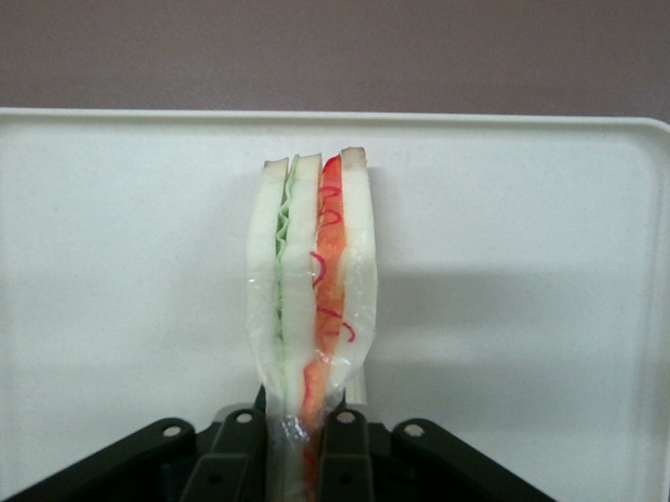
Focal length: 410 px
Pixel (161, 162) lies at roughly 20.9 cm from the camera.
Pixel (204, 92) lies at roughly 20.8 cm from the camera.
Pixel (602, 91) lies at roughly 20.7 cm from the camera.
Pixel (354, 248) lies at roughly 13.6 cm from the camera.
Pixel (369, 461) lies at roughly 9.2 cm from the camera.
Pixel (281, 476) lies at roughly 11.6 cm from the camera.
